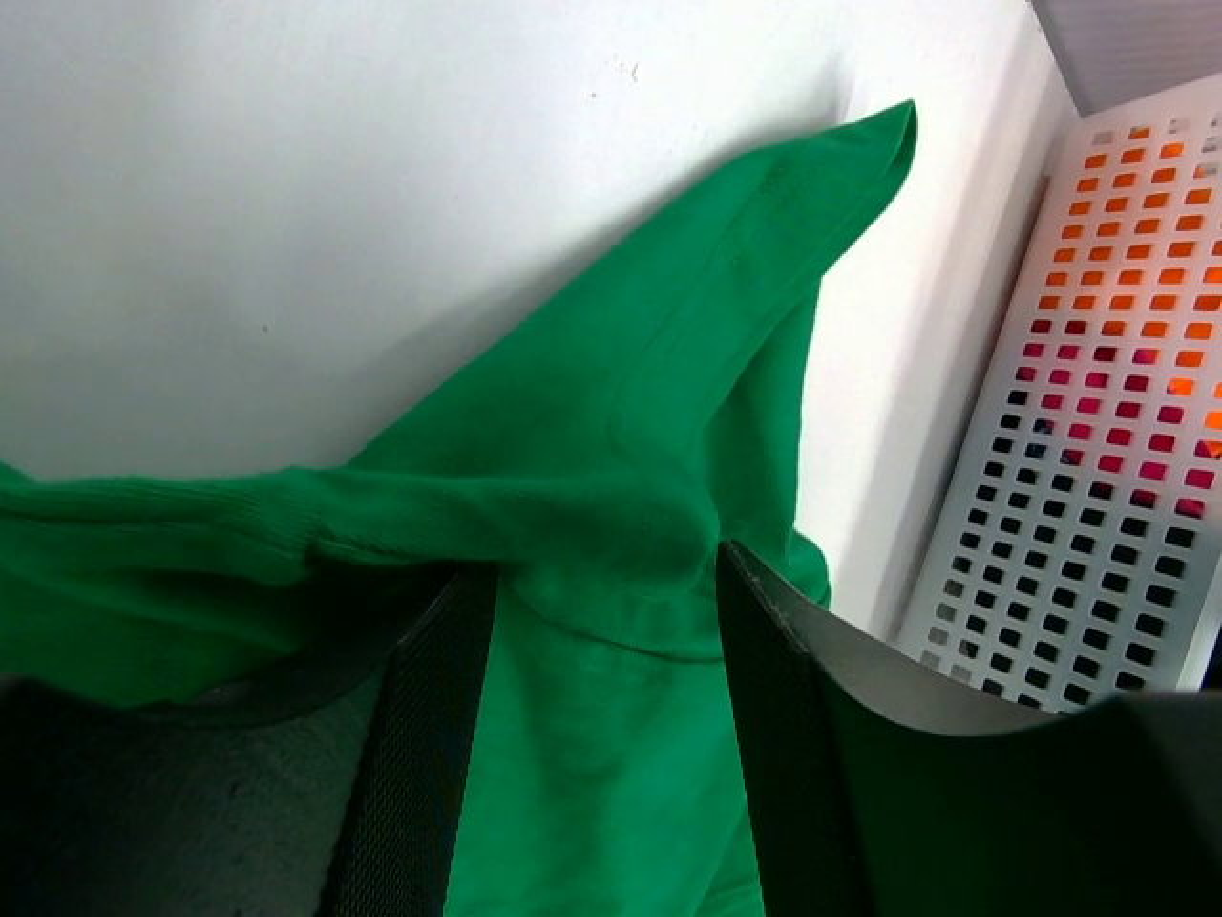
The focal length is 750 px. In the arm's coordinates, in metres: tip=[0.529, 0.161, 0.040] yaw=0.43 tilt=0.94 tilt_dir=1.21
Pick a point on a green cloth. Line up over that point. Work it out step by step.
Green cloth: at (621, 438)
Where the gripper would land: (600, 547)
Gap right in the image: about 0.012 m
Gap up in the image: about 0.019 m
Image right, in the arm's axes = (cos(yaw), sin(yaw)) = (cos(0.43), sin(0.43)) = (0.909, 0.417)
Image up, in the arm's axes = (-sin(yaw), cos(yaw)) = (-0.417, 0.909)
Move = gap right * image right + gap up * image up = 0.012 * (0.909, 0.417) + 0.019 * (-0.417, 0.909) = (0.003, 0.022) m
Goal = tip + move = (0.529, 0.161) + (0.003, 0.022) = (0.532, 0.183) m
Distance to move = sqrt(0.003^2 + 0.022^2) = 0.022 m
Lined up already (within 0.02 m)? 0.022 >= 0.02, so no
